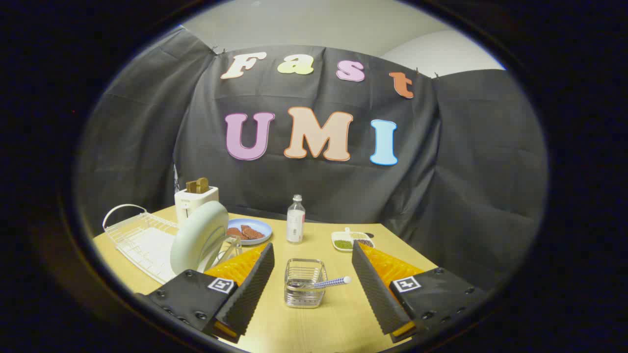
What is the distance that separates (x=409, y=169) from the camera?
2.796 feet

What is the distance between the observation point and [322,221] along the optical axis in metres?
0.893

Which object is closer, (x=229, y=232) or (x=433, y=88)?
(x=229, y=232)

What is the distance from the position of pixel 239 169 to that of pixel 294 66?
32.11 inches

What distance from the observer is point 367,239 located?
0.561 metres

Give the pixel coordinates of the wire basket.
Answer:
(303, 279)

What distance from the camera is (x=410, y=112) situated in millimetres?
825

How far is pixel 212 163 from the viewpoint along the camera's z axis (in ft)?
2.644

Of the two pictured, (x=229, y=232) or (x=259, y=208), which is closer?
(x=229, y=232)

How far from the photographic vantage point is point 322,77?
2.558 feet

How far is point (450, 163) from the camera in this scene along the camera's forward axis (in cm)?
72.7

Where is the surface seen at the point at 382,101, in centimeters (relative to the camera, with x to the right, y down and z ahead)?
(39.8, -57.8, 81.8)

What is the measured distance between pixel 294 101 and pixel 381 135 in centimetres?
54.4

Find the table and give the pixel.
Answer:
(338,319)

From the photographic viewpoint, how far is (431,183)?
2.837ft

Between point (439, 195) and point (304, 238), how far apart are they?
84.3 centimetres

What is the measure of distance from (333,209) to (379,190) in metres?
0.283

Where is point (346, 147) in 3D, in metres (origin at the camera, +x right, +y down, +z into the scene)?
(0.155, -0.219, 0.845)

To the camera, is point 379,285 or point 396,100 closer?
point 379,285
